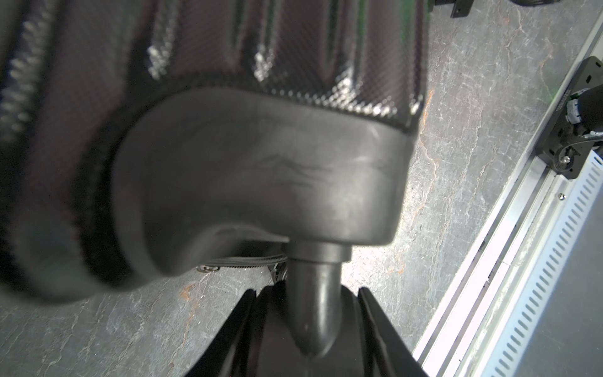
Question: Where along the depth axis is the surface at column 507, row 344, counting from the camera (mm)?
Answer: Somewhere near 281 mm.

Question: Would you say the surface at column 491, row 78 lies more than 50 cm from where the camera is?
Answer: no

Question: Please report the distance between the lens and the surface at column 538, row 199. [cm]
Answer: About 31.3 cm from the camera.

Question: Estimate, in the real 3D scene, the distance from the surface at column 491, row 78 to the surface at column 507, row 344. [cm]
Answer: I'd say 35.6 cm.

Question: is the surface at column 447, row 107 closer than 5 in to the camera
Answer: no

